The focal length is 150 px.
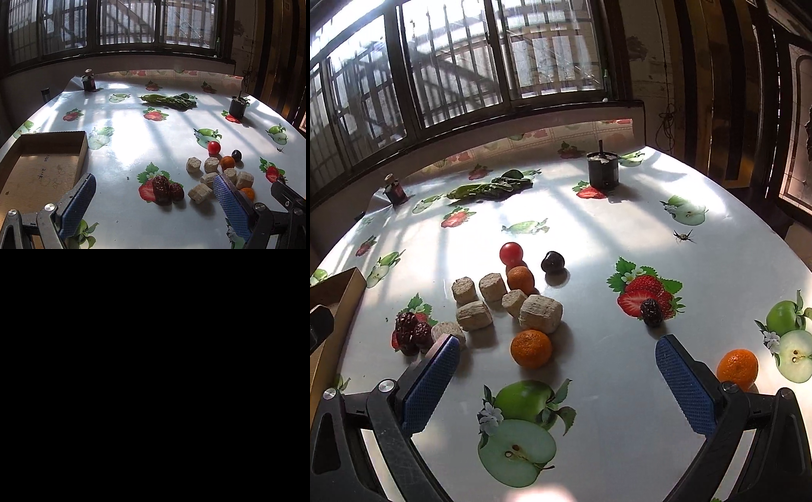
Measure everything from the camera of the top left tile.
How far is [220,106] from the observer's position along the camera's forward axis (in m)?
0.515

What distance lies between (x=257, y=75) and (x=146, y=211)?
5.019 feet

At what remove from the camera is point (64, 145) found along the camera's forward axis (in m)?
0.298

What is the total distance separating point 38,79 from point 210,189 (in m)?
1.650

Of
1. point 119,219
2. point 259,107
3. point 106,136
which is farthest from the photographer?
point 259,107

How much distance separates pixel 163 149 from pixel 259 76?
1387mm

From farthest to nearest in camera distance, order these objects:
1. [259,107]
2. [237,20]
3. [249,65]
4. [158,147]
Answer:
1. [249,65]
2. [237,20]
3. [259,107]
4. [158,147]

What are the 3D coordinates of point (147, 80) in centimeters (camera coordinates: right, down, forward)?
(-2.6, -20.1, 67.5)

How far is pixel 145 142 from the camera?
33.0cm

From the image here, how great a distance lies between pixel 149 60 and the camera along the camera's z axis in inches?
46.76

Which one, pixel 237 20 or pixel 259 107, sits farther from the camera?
pixel 237 20

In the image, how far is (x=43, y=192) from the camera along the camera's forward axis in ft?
0.634

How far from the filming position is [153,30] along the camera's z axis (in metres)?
1.185

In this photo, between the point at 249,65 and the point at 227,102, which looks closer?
the point at 227,102

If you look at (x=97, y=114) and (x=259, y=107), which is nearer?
(x=97, y=114)

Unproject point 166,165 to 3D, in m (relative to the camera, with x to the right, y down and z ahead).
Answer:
(0.024, 0.075, 0.274)

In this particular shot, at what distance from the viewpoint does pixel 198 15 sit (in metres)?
1.093

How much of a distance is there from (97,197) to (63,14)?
163.0cm

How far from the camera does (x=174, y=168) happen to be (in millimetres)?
269

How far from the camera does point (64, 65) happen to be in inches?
44.98

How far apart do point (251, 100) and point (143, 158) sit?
1.754 ft

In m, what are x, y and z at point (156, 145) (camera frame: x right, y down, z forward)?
(0.008, 0.044, 0.323)

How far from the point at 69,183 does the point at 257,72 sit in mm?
1604
